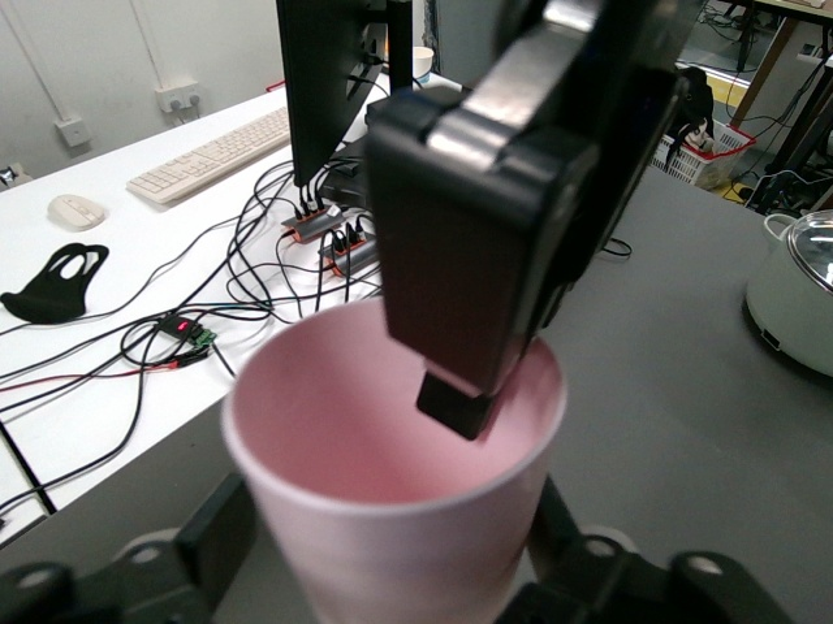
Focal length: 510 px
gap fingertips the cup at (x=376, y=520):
3.0 inches
